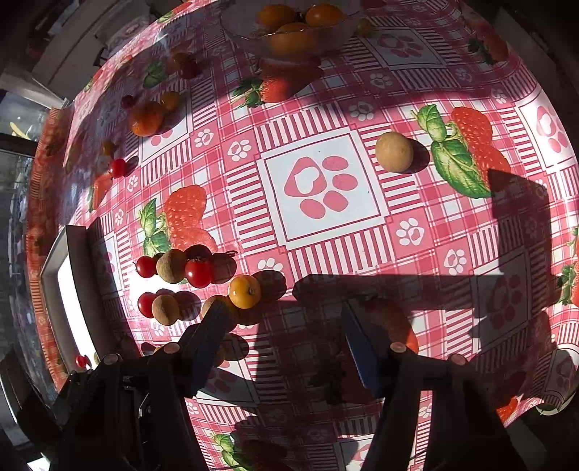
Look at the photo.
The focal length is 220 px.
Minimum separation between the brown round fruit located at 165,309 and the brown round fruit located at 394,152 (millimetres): 177
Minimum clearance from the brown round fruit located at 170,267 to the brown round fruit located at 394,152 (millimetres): 148
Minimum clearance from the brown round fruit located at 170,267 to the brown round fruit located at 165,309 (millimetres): 15
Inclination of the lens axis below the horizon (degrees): 77
